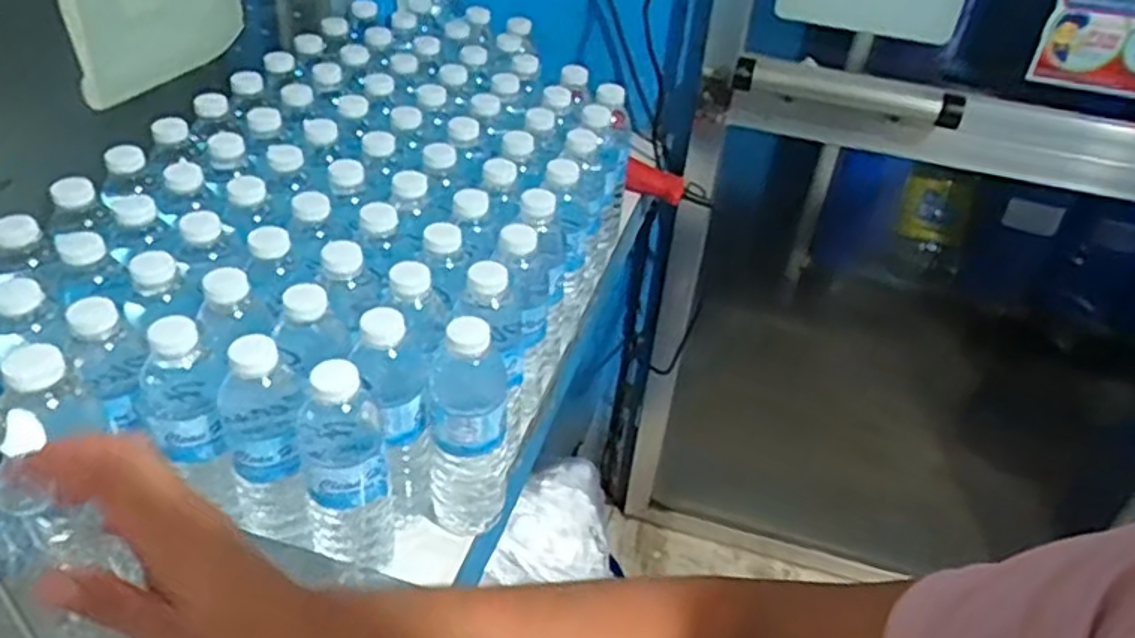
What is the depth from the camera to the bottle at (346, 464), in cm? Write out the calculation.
Edges: (332, 358), (362, 566)
True span parallel to the image plane: about 15.5 cm
Apparent span = sqrt((362 - 332)^2 + (566 - 358)^2) = 210 px
Focal length: about 840 px
Depth = focal length * true span / apparent span = 840 * 15.5 / 210 = 62.0 cm
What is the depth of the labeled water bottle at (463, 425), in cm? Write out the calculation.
Edges: (468, 315), (468, 536)
True span parallel to the image plane: about 17.7 cm
Apparent span = 536 - 315 = 221 px
Depth = focal length * true span / apparent span = 840 * 17.7 / 221 = 67.3 cm
